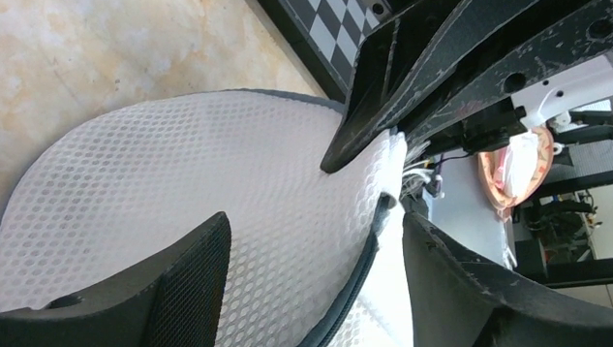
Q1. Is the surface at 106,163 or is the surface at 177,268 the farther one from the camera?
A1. The surface at 106,163

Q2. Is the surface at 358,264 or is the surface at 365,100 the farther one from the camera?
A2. The surface at 365,100

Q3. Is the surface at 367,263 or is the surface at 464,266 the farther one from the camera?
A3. The surface at 367,263

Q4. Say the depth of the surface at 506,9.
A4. 15.0 cm

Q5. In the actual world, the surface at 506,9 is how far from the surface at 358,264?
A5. 10.7 cm

